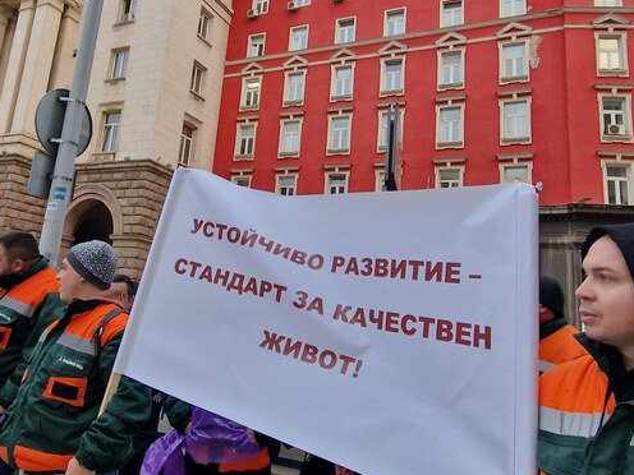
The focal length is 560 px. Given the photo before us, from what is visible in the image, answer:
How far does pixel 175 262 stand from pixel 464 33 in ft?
74.9

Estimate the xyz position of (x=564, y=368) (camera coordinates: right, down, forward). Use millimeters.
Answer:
(814, 425, 2040)

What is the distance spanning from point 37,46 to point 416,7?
16.5m

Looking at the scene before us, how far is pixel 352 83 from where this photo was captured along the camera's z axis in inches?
951

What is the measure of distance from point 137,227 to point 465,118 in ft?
43.5

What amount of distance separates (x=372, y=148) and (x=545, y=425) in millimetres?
21624

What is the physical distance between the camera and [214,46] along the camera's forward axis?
25.6 m

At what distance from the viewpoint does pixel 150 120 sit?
21356 mm

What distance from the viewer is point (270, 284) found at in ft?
8.55

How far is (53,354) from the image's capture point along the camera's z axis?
2852 mm

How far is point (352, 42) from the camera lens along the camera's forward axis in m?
24.5

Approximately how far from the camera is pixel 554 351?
11.0ft

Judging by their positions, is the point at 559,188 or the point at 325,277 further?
the point at 559,188

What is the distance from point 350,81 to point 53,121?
66.1 feet

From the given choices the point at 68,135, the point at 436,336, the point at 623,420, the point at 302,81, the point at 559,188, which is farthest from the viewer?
the point at 302,81

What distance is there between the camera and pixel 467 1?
23239 mm

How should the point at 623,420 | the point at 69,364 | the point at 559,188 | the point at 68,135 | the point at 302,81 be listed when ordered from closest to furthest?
the point at 623,420
the point at 69,364
the point at 68,135
the point at 559,188
the point at 302,81

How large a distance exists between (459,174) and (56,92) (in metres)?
18.6

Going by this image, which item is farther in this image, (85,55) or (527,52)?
(527,52)

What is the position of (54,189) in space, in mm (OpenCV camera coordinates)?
(-2549, -467, 5198)

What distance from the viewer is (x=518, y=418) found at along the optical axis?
6.30 ft

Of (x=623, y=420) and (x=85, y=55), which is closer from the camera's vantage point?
(x=623, y=420)

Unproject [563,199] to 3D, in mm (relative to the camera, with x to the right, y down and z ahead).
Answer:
(8427, -1416, 20550)
